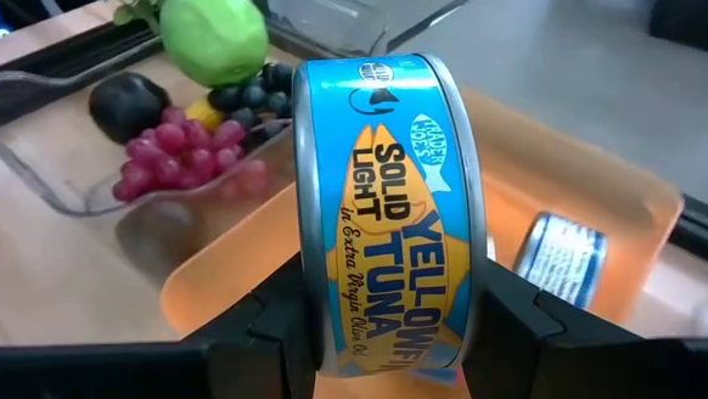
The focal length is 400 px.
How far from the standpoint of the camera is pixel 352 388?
9.11 inches

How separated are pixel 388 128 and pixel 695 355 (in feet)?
0.18

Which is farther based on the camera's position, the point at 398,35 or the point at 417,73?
the point at 398,35

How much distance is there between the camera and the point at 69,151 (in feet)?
1.19

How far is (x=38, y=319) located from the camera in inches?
10.20

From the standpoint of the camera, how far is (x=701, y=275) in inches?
10.53

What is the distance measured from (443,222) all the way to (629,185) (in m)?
0.25

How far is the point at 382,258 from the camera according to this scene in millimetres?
74

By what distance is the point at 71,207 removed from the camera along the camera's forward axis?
0.32m

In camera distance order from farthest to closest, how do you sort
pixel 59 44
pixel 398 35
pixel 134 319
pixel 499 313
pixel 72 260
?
1. pixel 398 35
2. pixel 59 44
3. pixel 72 260
4. pixel 134 319
5. pixel 499 313

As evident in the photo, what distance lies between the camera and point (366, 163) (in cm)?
7.4

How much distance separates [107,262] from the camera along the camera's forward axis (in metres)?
0.29

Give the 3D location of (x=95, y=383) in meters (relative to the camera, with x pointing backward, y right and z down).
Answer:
(-0.034, -0.023, 0.016)

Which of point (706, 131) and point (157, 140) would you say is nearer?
point (157, 140)

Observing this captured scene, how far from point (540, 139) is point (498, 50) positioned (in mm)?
1997

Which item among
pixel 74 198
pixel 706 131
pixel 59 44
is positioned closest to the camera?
pixel 74 198

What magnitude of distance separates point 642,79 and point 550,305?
7.570 ft

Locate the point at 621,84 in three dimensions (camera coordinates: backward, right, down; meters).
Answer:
(-1.838, 1.257, -0.541)

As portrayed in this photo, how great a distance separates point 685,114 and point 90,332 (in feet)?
7.22

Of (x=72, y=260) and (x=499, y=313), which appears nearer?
(x=499, y=313)

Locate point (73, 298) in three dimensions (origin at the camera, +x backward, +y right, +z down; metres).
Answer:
(-0.268, -0.192, 0.068)

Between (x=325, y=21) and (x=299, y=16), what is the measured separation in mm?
33

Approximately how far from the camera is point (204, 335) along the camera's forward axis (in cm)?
6.0
